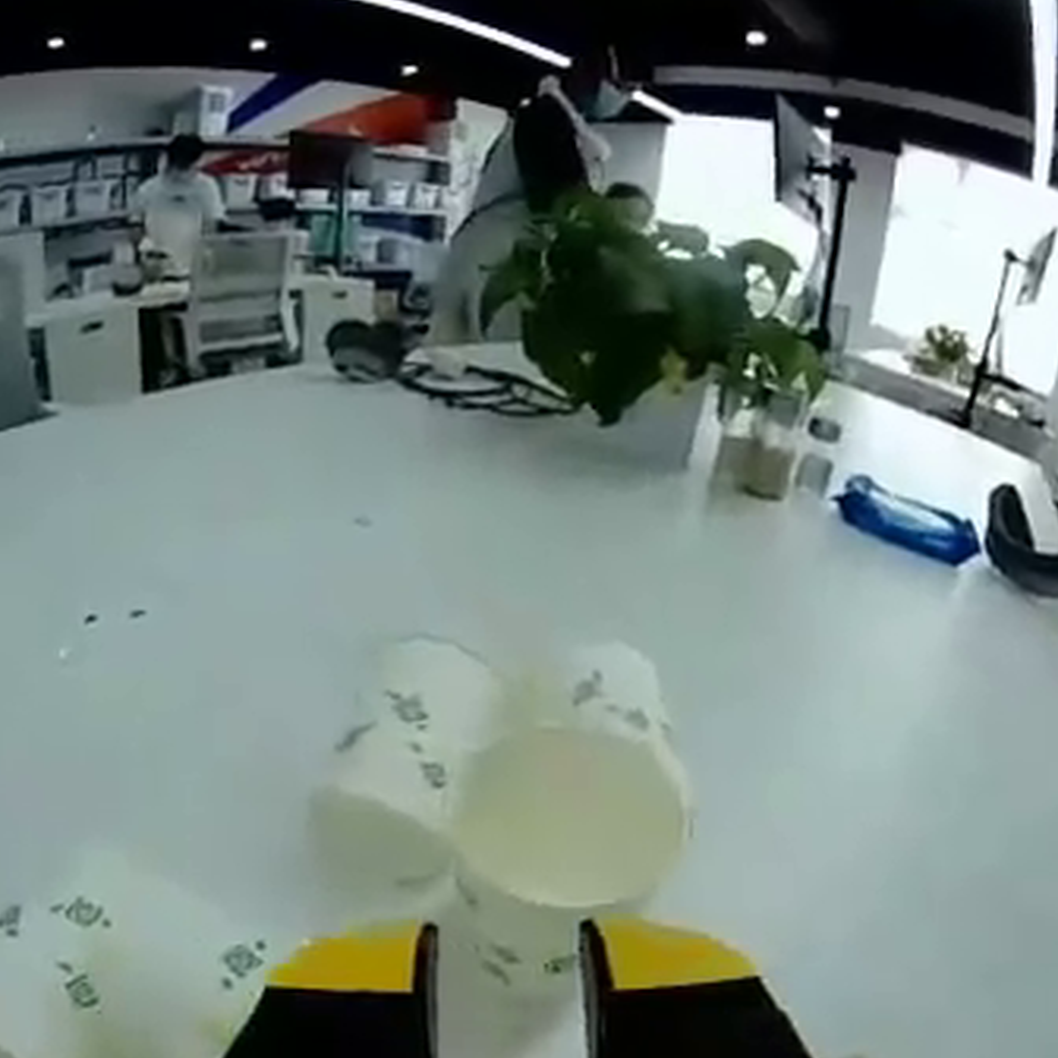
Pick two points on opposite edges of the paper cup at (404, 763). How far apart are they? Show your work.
Real span ≈ 9.9 cm
Edges: (371, 876), (440, 644)
Apparent span = √((440 - 371)² + (876 - 644)²) = 242 px
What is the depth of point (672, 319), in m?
0.587
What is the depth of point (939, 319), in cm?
407.9
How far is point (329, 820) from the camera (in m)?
0.233
